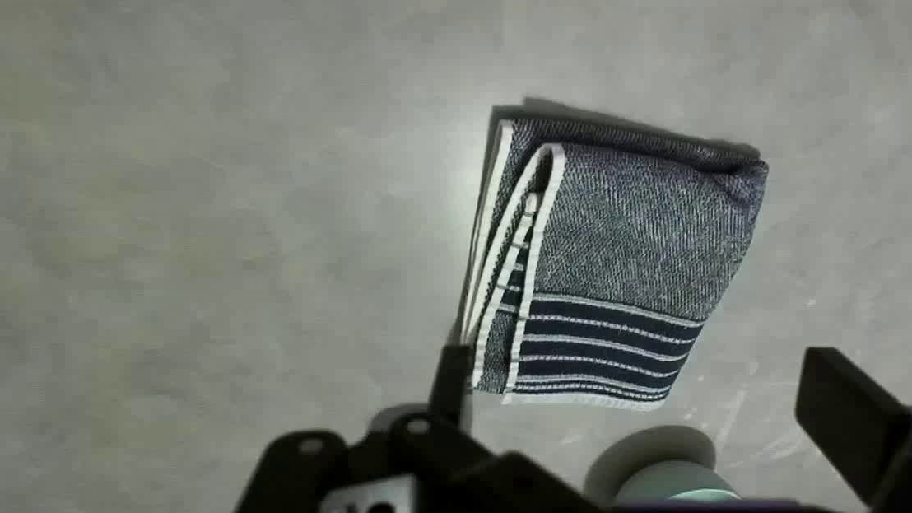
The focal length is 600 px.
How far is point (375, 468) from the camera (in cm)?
11.2
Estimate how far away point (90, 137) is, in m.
0.393
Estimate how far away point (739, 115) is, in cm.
47.4
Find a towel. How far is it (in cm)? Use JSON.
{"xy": [615, 219], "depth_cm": 44.6}
